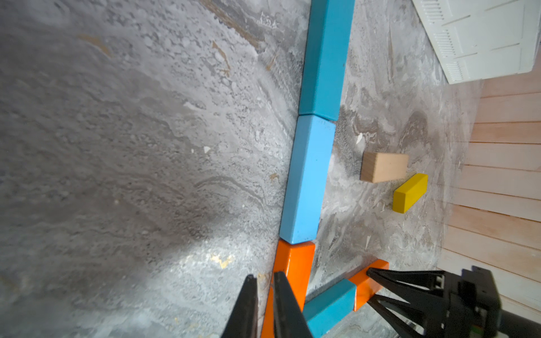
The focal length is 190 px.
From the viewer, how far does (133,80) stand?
80 mm

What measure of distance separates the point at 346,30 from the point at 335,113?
5.3 cm

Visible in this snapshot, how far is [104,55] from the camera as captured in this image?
2.89 inches

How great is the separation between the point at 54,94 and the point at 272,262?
5.70 inches

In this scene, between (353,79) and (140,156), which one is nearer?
(140,156)

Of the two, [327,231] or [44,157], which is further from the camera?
[327,231]

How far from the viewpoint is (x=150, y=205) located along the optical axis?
0.091 m

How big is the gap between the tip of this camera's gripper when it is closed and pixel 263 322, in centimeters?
8.2

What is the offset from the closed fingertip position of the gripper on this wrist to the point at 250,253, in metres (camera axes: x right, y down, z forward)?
(-0.011, 0.002, 0.037)

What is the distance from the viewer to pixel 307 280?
0.500ft

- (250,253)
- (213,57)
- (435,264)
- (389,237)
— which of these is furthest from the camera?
(435,264)

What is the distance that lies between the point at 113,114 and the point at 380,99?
0.233 m

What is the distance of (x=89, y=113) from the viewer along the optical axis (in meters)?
0.073

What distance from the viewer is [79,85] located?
0.071m

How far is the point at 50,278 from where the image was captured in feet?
0.243

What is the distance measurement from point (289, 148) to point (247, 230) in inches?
2.42

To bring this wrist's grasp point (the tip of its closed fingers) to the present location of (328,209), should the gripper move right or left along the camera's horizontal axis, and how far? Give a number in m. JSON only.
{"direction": "right", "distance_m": 0.059}

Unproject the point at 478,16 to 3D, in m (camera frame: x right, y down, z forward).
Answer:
(0.239, -0.164, 0.212)

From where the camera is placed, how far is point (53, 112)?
6.8 cm

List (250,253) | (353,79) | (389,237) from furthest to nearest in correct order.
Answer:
(389,237) → (353,79) → (250,253)

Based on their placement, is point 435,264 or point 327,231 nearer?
point 327,231

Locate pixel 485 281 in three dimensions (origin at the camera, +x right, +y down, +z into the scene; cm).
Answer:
(20.9, 9.7, 17.9)

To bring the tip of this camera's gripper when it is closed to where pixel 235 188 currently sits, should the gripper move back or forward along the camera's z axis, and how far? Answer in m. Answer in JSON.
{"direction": "forward", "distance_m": 0.022}

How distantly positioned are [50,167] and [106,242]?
0.035 m

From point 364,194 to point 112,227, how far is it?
225 millimetres

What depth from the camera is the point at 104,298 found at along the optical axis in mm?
86

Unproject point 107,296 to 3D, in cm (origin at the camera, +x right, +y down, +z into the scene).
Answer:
(-7.2, 5.3, 8.6)
